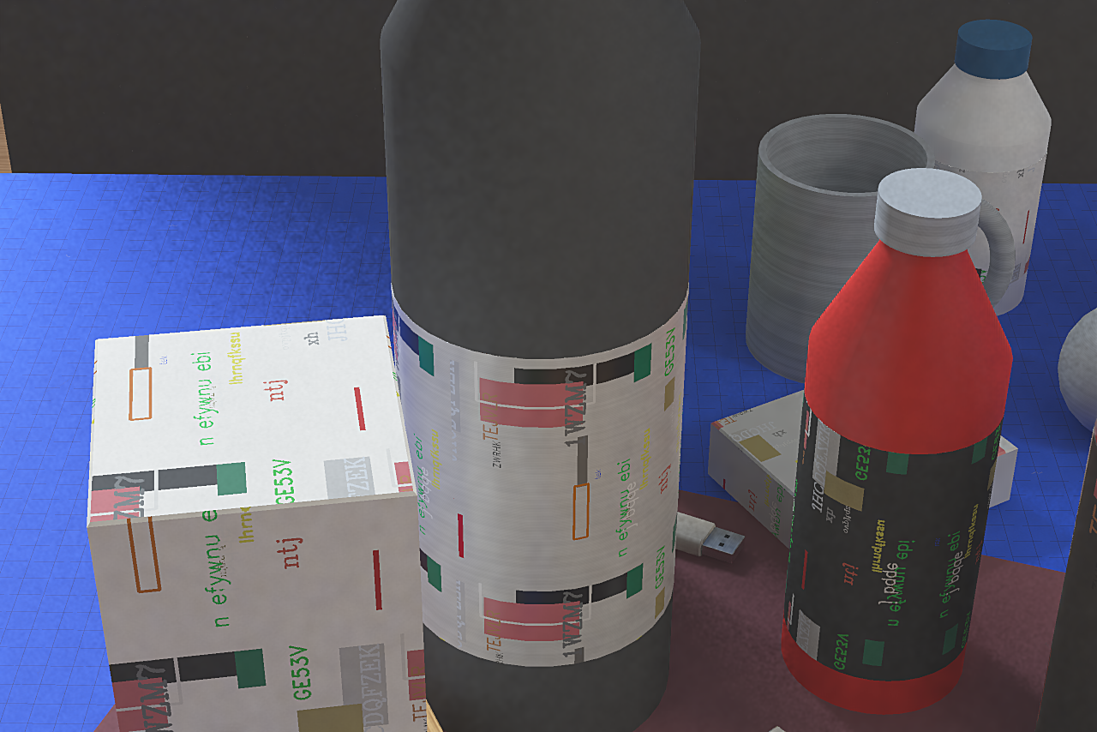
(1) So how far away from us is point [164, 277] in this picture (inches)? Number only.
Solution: 35.0
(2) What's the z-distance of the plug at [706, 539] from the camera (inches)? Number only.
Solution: 28.5
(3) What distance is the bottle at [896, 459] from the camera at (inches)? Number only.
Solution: 23.6
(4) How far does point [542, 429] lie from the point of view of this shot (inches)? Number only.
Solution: 22.3
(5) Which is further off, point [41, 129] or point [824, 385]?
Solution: point [41, 129]
